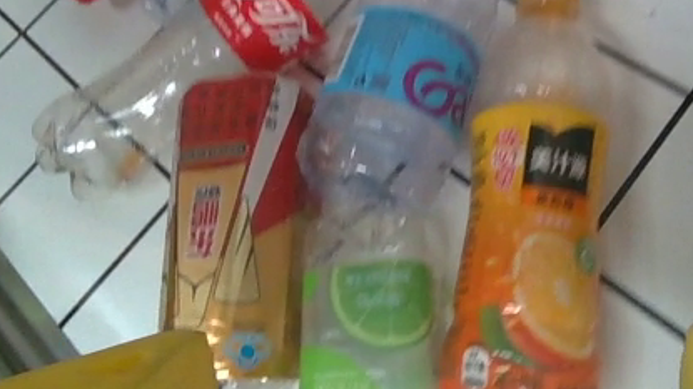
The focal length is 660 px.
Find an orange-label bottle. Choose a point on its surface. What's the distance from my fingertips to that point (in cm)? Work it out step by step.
Where the fingertips would meet: at (446, 362), depth ≈ 9.3 cm
Orange-label bottle: at (520, 349), depth ≈ 24.0 cm
Forward = object depth − fingertip depth = 24.0 − 9.3 = 14.7 cm
Right of the fingertips ≈ 3.0 cm
Down from the fingertips ≈ 5.0 cm
Total distance = √(forward² + right² + down²) = √(14.7² + 3.0² + 5.0²) = 15.8 cm
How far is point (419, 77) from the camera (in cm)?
28.8
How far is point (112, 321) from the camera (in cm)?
35.4
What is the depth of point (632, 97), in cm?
33.4
